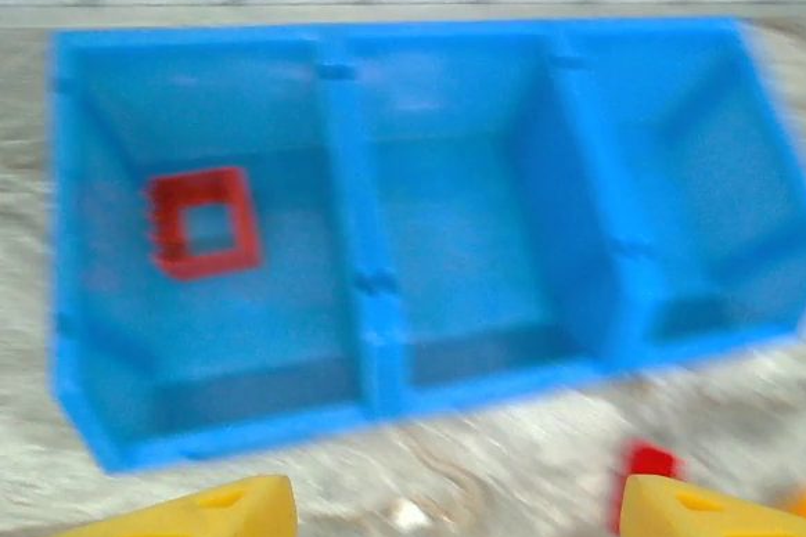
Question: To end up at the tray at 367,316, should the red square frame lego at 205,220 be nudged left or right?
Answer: Right

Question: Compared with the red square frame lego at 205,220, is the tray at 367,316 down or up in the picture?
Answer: Down

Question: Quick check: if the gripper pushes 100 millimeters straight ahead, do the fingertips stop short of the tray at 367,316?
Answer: Yes

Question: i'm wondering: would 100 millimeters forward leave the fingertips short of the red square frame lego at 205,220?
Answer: Yes

